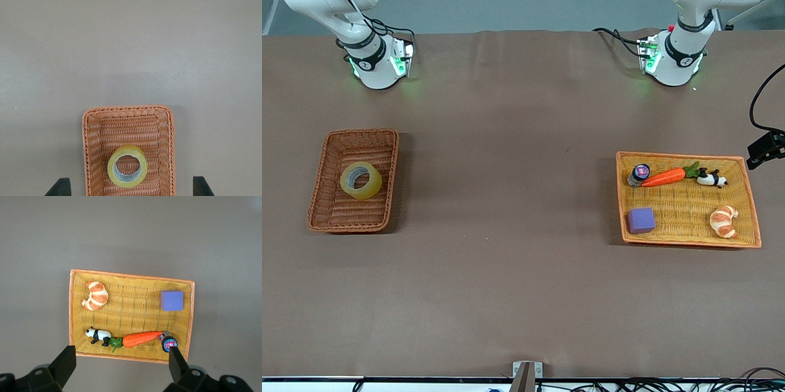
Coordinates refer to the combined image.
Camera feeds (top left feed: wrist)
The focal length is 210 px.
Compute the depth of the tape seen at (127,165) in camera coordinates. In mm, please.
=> Roughly 617 mm.
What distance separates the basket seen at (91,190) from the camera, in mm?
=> Roughly 571 mm from the viewpoint.
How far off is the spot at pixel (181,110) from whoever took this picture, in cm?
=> Looks like 60.6 cm.
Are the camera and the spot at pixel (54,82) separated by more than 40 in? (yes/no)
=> No.
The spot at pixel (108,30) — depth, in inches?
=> I'd estimate 24.1 in.
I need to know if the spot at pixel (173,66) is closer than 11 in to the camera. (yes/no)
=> No.
